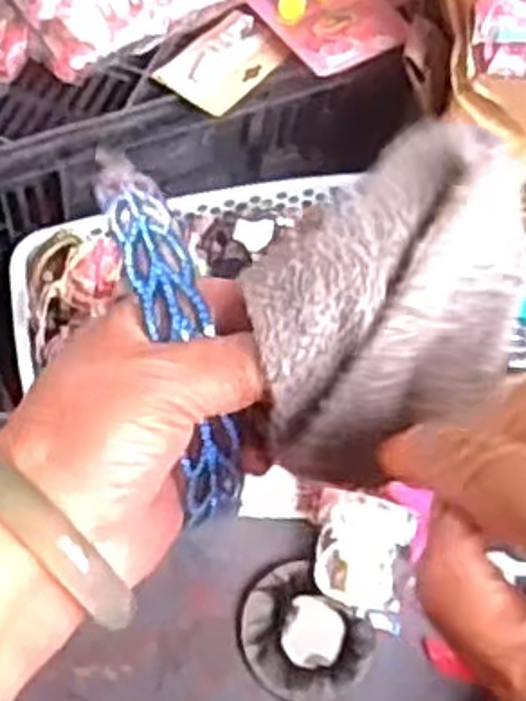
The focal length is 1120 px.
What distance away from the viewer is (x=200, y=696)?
78.4cm

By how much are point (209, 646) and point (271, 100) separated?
0.384 m

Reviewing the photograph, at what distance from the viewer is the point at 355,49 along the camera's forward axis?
29.74 inches

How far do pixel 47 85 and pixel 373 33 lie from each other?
0.226 metres

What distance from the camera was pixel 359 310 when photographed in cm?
34.6

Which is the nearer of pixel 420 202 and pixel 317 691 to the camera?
pixel 420 202

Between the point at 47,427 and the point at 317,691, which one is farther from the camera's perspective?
the point at 317,691

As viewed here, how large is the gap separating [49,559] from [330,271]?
120mm

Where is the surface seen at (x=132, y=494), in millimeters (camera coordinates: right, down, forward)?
(-39, 43, 333)

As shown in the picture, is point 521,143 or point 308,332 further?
point 521,143

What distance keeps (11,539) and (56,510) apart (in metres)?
0.016

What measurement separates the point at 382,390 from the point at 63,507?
0.335 ft

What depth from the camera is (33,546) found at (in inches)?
12.66

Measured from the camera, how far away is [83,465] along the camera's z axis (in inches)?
12.77

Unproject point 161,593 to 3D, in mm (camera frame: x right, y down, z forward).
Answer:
(-73, 172, 802)

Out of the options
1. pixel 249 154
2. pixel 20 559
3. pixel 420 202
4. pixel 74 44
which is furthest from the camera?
pixel 249 154

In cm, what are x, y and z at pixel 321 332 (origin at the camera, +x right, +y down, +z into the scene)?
(1.8, -0.6, 34.7)

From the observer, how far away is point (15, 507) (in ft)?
1.064

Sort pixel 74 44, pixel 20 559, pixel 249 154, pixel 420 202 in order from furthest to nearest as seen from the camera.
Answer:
pixel 249 154, pixel 74 44, pixel 420 202, pixel 20 559

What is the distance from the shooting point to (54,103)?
0.761m

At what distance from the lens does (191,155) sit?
0.818 m

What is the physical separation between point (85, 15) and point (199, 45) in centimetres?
10.3

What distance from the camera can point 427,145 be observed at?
1.252 feet
